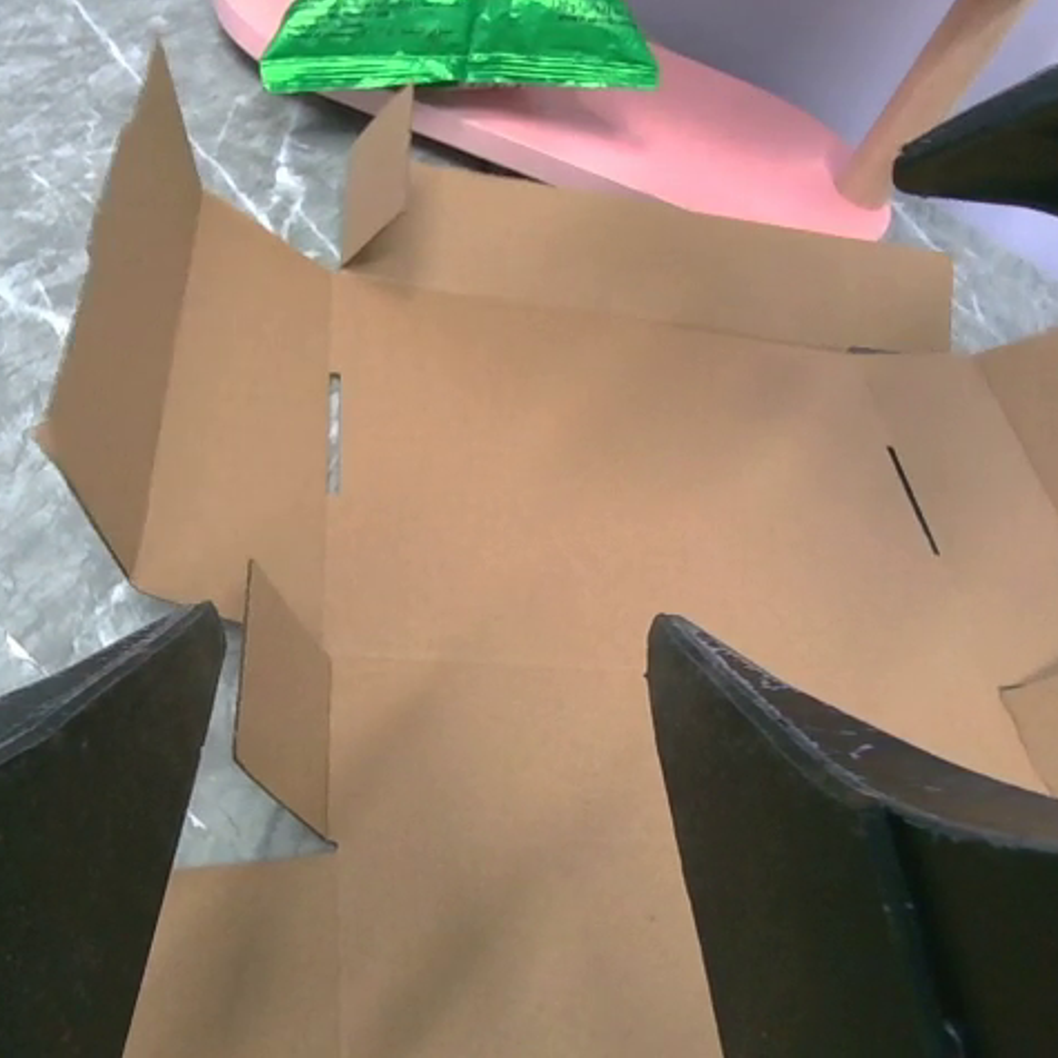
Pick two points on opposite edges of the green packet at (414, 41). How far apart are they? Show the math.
True size ≈ 17.1 cm
Edges: (272, 41), (644, 41)
Apparent size = 644 - 272 = 372 px
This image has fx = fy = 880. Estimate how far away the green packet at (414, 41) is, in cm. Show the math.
Distance = focal length · true size / apparent size = 880 · 17.1 / 372 = 40.5 cm
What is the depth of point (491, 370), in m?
0.36
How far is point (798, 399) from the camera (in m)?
0.40
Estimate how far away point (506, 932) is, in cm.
23.5
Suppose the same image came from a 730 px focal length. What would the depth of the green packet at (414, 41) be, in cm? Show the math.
Distance = focal length · true size / apparent size = 730 · 17.1 / 372 = 33.6 cm
